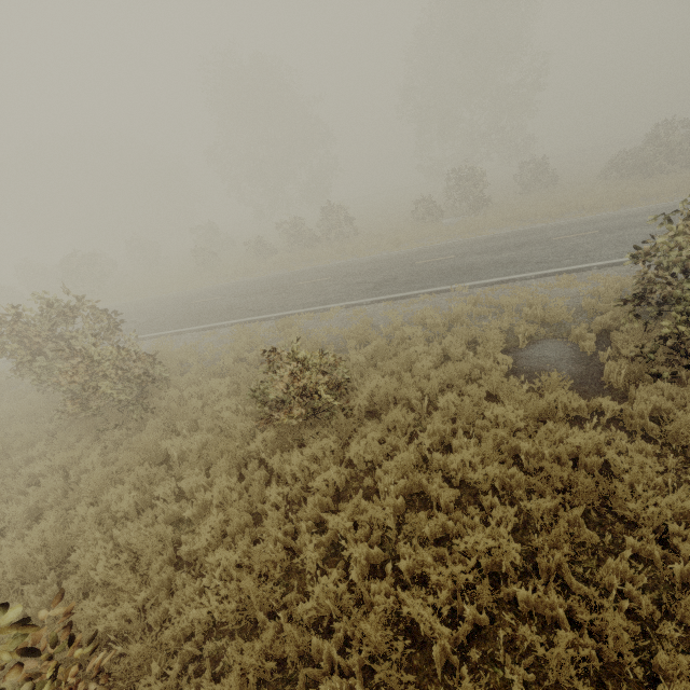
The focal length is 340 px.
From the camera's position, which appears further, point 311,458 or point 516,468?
point 311,458

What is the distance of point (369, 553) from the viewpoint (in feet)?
15.2

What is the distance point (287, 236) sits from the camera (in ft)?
82.8

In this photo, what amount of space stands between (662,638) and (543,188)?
1211 inches

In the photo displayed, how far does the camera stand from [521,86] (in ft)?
103

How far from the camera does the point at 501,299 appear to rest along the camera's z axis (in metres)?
9.93

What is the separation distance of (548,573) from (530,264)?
1137 cm

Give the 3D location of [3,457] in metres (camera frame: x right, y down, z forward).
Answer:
(-8.46, 2.79, 8.55)

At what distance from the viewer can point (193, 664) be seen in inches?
160

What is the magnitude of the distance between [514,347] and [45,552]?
10.4 meters

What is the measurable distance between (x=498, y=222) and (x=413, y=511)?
19.3 meters

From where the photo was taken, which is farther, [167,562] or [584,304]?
[584,304]

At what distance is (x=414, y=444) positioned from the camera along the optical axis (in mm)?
6160

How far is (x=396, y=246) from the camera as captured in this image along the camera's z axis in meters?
21.1

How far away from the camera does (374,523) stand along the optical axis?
16.0 ft

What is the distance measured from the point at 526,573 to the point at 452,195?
25.9m

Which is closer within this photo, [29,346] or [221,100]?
[29,346]

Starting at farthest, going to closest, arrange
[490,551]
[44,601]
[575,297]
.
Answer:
[575,297], [44,601], [490,551]

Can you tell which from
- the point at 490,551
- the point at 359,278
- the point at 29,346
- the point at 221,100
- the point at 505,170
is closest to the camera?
the point at 490,551

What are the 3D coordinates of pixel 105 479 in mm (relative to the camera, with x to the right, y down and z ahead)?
(-4843, 2710, 6965)
